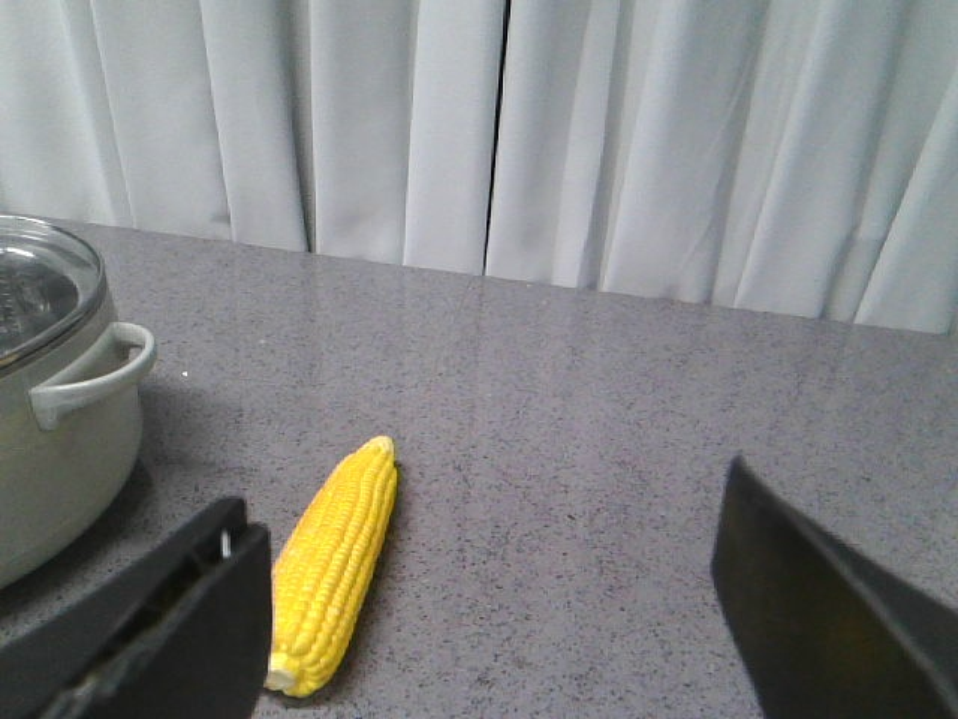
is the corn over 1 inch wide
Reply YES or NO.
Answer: YES
